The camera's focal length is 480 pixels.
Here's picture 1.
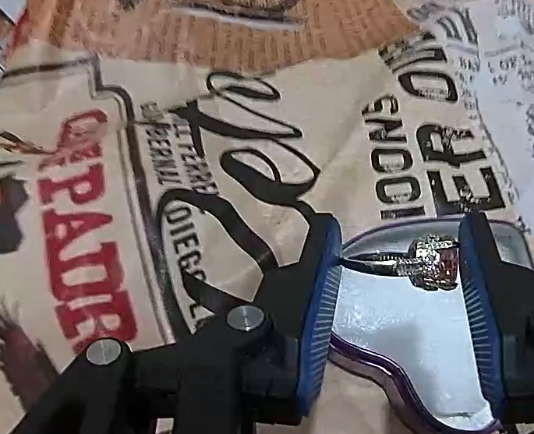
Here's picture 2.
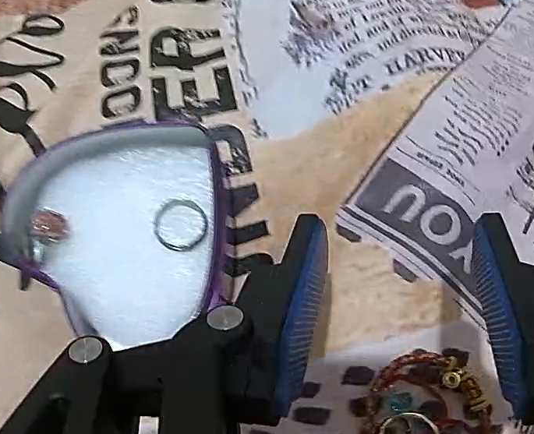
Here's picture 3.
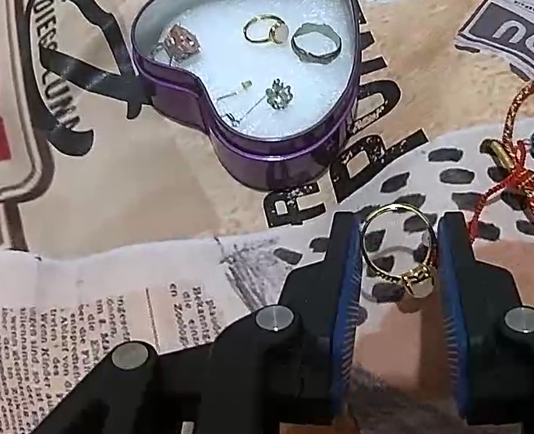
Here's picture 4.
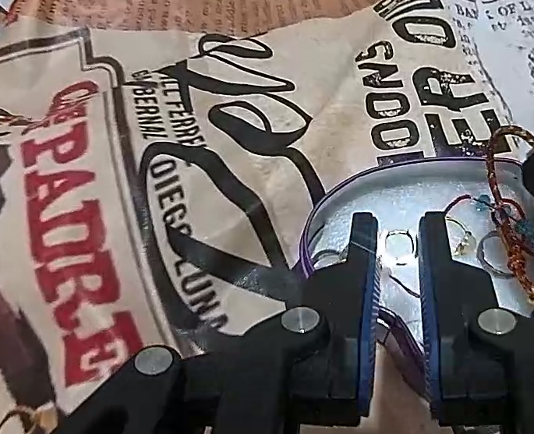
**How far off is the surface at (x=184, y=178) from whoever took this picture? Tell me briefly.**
Somewhere near 21.3 centimeters.

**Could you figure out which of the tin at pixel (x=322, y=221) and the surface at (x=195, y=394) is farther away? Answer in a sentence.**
The tin at pixel (x=322, y=221) sits farther back.

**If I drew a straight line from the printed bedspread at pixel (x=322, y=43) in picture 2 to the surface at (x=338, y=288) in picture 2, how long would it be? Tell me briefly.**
About 13.8 centimeters apart.

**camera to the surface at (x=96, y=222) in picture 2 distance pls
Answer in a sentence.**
The surface at (x=96, y=222) in picture 2 sits about 19.3 centimeters away.

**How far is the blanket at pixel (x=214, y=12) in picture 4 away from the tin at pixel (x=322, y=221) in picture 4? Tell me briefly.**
Around 25.3 centimeters, point to point.

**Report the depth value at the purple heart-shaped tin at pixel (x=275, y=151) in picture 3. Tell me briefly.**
About 17.1 centimeters from the camera.

